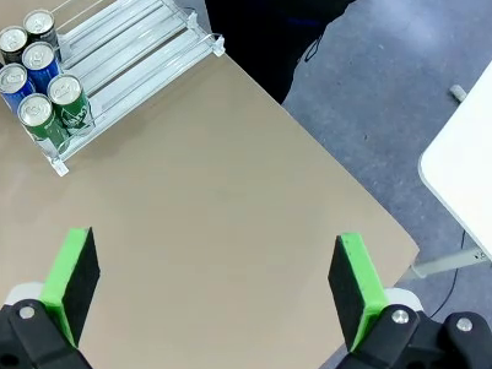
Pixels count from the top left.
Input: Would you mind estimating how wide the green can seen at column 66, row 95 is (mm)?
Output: 52 mm.
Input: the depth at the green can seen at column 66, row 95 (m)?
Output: 0.62 m.
